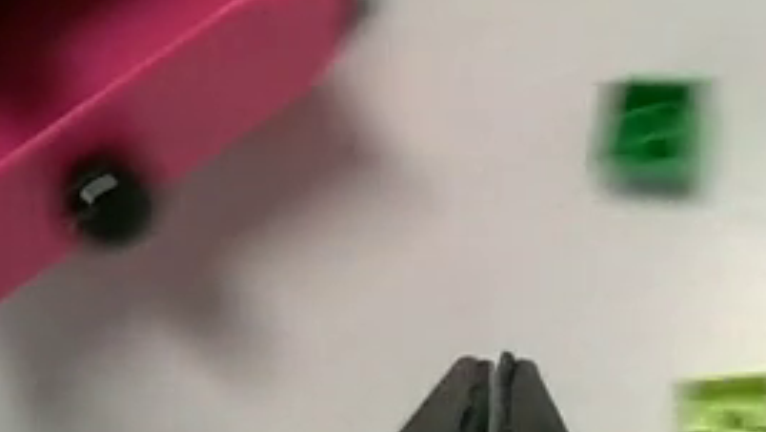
Query: Suppose a bug flipped the camera feed horizontally. Would the dark green square lego near <650, 115> then show up to the right or left of the round black knob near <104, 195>? Answer in JSON.
Result: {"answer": "left"}
Query: If you number the objects in this photo along a horizontal line so that the round black knob gets a larger number than the dark green square lego near <650, 115>, do you start counting from the right or left? Answer in JSON.
Result: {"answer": "right"}
